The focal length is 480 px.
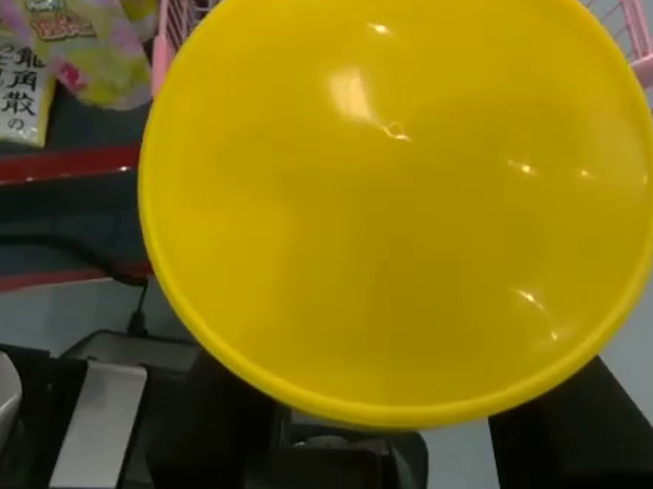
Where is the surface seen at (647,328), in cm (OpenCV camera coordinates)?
(77.6, 20.3, 112.6)

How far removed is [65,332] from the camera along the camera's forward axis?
3.609 ft

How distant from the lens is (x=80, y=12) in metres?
0.56

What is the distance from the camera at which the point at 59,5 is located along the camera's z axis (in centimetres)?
56.2

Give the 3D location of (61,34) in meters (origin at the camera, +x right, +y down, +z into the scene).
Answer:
(-0.326, -0.259, 0.597)

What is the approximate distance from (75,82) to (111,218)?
0.48 m

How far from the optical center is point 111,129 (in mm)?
698

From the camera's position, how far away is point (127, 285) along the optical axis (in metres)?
1.12

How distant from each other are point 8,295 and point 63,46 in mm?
740

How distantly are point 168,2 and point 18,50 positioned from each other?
36.5 cm

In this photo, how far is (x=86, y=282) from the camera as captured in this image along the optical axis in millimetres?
1118

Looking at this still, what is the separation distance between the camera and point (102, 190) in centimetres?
109.8

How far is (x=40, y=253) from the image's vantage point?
3.548ft

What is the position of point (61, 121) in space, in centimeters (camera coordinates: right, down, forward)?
(-38.3, -17.8, 70.2)

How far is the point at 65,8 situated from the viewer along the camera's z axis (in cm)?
56.4
